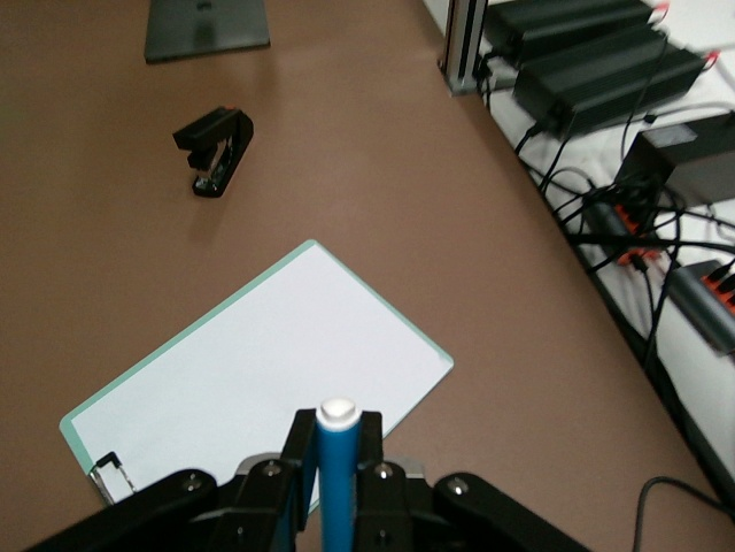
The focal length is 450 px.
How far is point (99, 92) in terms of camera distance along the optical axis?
2.312ft

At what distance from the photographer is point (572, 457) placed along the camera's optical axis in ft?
1.262

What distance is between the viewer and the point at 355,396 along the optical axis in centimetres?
41.7

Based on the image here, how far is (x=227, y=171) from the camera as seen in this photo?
1.910 ft

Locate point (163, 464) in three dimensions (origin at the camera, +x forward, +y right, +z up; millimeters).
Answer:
(385, -180, -162)

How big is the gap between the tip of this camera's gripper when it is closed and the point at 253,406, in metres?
0.275

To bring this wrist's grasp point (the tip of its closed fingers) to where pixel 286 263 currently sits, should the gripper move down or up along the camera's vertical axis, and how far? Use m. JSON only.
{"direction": "up", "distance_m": 0.076}

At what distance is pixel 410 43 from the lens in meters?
0.766

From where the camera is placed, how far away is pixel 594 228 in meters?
0.514

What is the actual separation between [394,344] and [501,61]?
0.549 meters

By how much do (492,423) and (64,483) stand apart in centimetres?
37.8

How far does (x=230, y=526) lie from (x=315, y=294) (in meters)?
0.396

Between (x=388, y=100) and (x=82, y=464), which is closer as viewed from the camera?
(x=82, y=464)

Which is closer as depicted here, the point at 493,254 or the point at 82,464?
the point at 82,464

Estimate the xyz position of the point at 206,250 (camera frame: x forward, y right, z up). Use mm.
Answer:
(520, -192, 33)

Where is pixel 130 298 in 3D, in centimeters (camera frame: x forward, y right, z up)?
(48.5, -26.3, -2.2)

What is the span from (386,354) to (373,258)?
0.396 feet

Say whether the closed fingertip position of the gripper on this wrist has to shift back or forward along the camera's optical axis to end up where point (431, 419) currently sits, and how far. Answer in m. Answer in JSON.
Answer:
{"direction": "forward", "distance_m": 0.242}

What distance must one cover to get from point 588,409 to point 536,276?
0.150 meters

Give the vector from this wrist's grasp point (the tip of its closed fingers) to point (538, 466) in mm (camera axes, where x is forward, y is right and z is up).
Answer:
(217, 156, -103)

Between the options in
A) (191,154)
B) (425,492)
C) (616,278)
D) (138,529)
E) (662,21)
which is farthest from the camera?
(662,21)

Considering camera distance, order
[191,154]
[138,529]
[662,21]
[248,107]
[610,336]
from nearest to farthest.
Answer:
1. [138,529]
2. [610,336]
3. [191,154]
4. [248,107]
5. [662,21]

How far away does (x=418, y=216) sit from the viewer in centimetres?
54.3

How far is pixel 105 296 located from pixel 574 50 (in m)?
0.712

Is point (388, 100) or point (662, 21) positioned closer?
point (388, 100)

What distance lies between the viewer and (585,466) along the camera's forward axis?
380mm

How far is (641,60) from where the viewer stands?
0.631 meters
